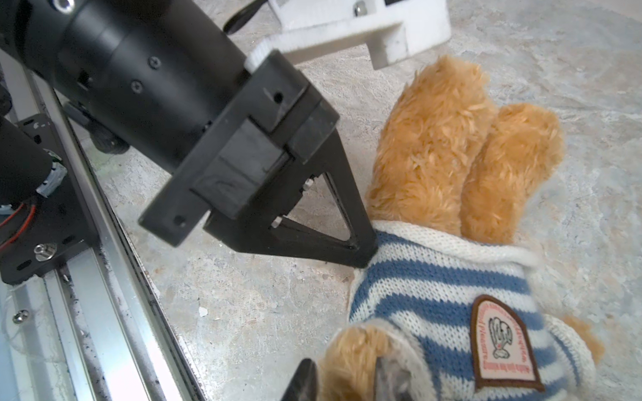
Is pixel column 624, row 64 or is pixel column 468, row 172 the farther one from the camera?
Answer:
In terms of distance to the camera, between pixel column 624, row 64 and pixel column 468, row 172 the larger belongs to pixel column 624, row 64.
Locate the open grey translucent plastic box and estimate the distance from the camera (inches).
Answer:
I don't see any open grey translucent plastic box in this image.
